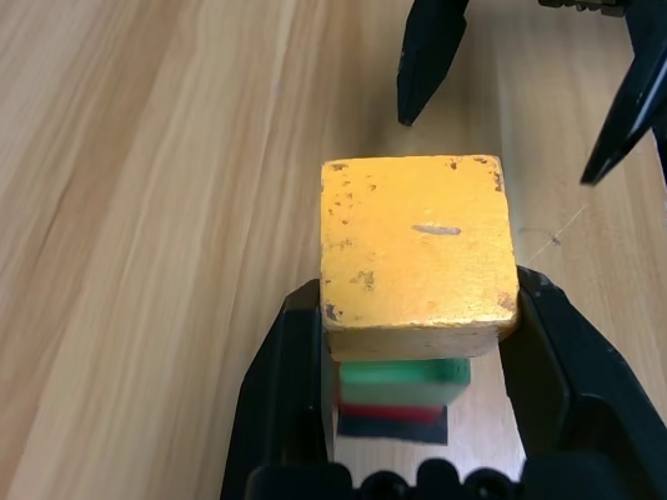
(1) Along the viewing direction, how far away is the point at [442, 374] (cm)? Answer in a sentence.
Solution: Measured from the camera, the point at [442, 374] is 14.9 cm away.
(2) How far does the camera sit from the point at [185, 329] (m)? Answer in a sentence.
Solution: The point at [185, 329] lies at roughly 0.241 m from the camera.
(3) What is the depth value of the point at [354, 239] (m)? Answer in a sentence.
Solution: Looking through the camera, the point at [354, 239] is about 0.102 m away.
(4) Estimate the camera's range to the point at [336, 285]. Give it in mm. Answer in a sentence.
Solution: The distance between the lens and the point at [336, 285] is 99 mm.
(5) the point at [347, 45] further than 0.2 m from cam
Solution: Yes
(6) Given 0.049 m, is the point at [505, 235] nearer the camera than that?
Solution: No
